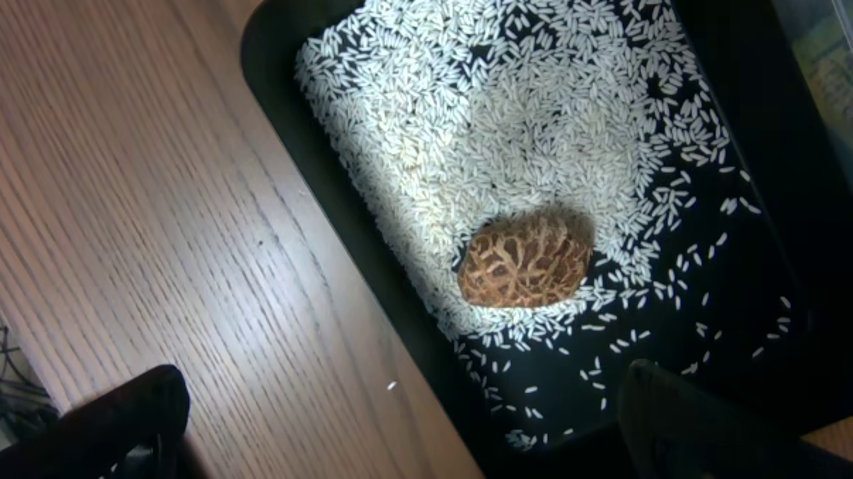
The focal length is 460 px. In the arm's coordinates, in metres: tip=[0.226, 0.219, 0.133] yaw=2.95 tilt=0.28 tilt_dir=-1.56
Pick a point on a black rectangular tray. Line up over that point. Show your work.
Black rectangular tray: at (798, 389)
Where the gripper would land: (417, 243)
Offset right in the image ~ 0.187 m
Offset up in the image ~ -0.066 m
Image right, in the arm's axes = (cos(yaw), sin(yaw)) = (cos(2.95), sin(2.95)) = (-0.982, 0.190)
Image up, in the arm's axes = (-sin(yaw), cos(yaw)) = (-0.190, -0.982)
Move = offset right * image right + offset up * image up = 0.187 * (-0.982, 0.190) + (-0.066) * (-0.190, -0.982) = (-0.171, 0.100) m
New position = tip + move = (0.226, 0.219) + (-0.171, 0.100) = (0.055, 0.319) m
Length of the move = sqrt((-0.171)**2 + 0.100**2) = 0.198 m
Already lined up (within 0.02 m)? 0.198 >= 0.02, so no
